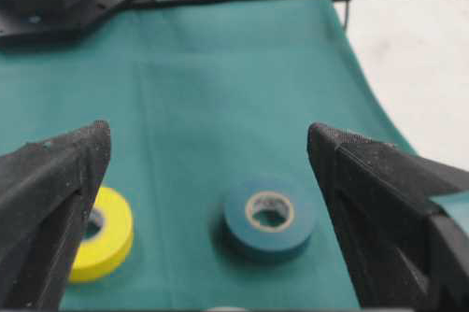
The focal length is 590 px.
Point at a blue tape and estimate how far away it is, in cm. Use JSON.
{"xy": [259, 241], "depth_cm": 44.5}
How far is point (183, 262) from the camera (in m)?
0.450
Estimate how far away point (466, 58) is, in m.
2.120
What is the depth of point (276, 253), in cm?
44.2
